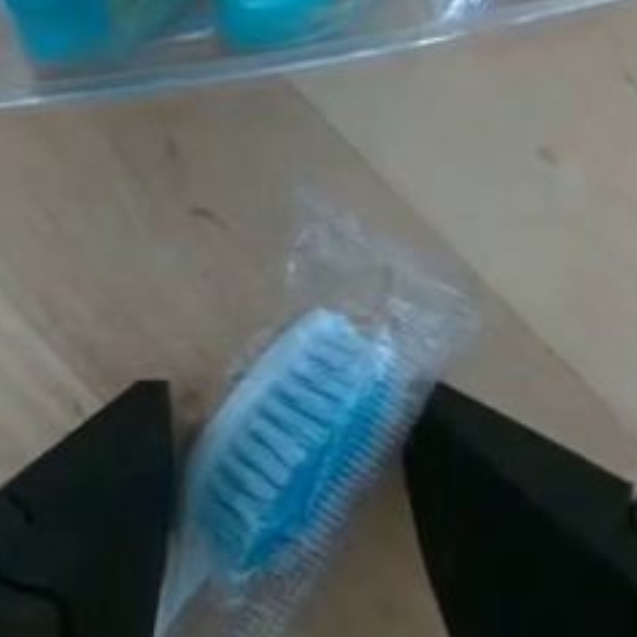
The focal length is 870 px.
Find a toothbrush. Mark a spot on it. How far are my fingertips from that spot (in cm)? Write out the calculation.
Where the fingertips would meet: pixel (285, 411), depth ≈ 10.9 cm
Toothbrush: pixel (309, 427), depth ≈ 9.5 cm
Ahead = object depth - fingertip depth = 9.5 - 10.9 = -1.4 cm
Right of the fingertips ≈ 0.1 cm
Down from the fingertips ≈ -0.1 cm
Straight-line distance = √(ahead² + right² + down²) = √((-1.4)² + 0.1² + (-0.1)²) = 1.4 cm
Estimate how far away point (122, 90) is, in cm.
10.9
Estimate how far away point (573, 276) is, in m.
0.106
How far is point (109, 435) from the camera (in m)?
0.087
